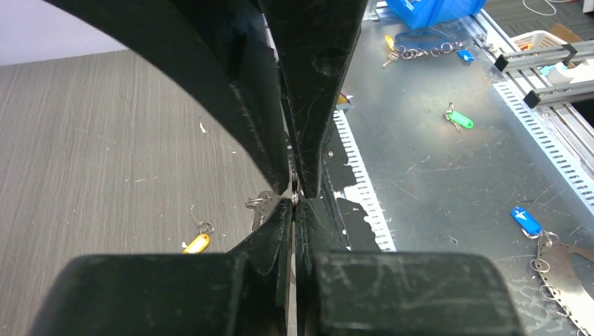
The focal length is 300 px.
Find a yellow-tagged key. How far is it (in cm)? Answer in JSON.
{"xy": [199, 244], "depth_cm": 46.7}
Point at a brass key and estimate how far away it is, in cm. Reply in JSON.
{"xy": [392, 56], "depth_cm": 69.6}
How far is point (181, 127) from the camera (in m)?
0.595
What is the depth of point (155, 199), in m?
0.514
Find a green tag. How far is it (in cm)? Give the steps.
Position in the image: (459, 118)
Edges: (449, 113), (473, 125)
Span in pixels = √((473 - 449)² + (125 - 113)²) = 27 px
Actual span ≈ 5.0 cm
Depth = focal length · actual span / span in pixels = 300 · 5.0 / 27 = 55.6 cm
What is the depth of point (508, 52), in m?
0.696
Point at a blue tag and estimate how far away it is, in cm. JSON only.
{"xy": [520, 215], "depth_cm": 48.6}
